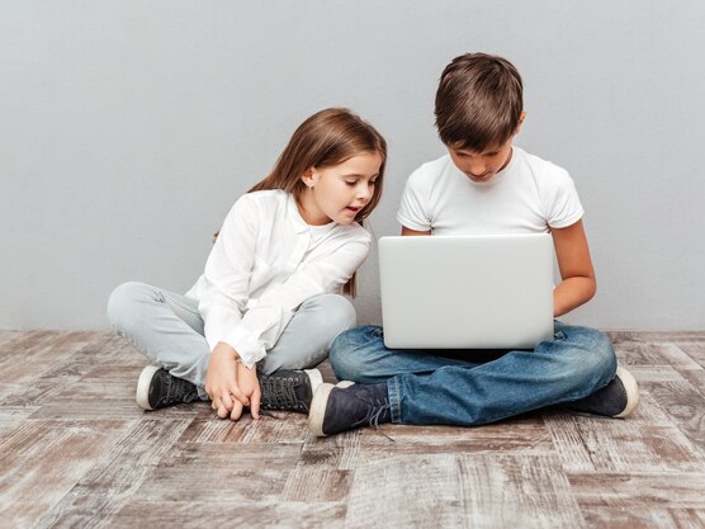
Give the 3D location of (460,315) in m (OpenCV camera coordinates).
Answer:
(0.18, 0.08, 1.45)

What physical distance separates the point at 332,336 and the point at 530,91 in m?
0.88

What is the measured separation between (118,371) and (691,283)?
4.65 feet

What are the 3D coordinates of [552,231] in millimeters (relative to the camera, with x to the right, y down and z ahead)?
(398, -66, 1779)

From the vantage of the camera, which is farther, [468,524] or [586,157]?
[586,157]

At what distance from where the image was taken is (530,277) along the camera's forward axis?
1425mm

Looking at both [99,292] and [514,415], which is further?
[99,292]

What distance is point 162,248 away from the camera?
7.70 feet

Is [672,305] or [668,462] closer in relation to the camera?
[668,462]

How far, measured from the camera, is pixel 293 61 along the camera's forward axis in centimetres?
224

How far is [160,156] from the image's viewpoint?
231 cm

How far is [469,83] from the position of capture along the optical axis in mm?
1606

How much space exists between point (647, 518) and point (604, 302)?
1.21 metres

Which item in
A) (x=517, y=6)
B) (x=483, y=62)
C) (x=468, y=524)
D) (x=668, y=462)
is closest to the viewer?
(x=468, y=524)

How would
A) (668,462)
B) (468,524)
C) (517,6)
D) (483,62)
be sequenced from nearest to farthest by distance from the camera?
(468,524)
(668,462)
(483,62)
(517,6)

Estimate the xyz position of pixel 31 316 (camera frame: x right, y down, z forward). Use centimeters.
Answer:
(-87, 14, 242)

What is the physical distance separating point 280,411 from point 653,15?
1.33 meters

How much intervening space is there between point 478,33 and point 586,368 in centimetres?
102

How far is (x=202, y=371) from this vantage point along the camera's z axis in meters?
1.67

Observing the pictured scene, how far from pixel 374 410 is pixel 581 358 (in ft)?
1.17

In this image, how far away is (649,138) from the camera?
2.20 m

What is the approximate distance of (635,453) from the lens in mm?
1362

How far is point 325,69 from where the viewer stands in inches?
88.0
